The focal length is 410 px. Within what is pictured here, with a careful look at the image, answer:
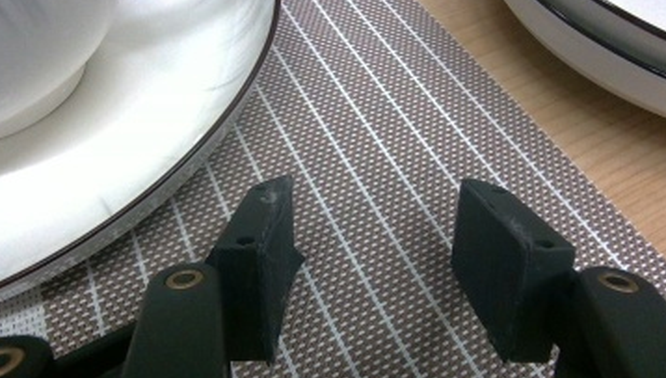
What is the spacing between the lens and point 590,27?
107mm

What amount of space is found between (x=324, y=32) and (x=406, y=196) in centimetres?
7.7

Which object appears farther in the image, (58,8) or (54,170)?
(54,170)

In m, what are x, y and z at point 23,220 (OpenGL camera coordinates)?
(-0.080, -0.008, -0.105)

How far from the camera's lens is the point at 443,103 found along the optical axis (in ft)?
0.449

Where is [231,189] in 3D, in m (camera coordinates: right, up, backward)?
(-0.030, 0.000, -0.119)

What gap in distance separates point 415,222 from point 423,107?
1.72 inches

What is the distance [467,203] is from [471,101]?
6.5cm

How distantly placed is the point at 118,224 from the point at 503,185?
4.03 inches

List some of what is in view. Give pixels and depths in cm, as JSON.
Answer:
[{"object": "smaller plate", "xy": [131, 121], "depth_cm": 12.3}, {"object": "white bowl", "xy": [19, 49], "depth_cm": 8.4}]

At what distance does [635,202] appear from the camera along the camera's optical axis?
11.7 centimetres

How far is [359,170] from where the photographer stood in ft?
0.402

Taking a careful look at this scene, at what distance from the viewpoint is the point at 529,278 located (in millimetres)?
61

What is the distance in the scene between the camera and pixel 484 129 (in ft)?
0.429

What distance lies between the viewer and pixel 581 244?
11.0 centimetres

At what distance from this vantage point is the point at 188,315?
52 mm

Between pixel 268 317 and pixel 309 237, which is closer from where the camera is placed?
pixel 268 317

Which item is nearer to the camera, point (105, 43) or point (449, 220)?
point (449, 220)
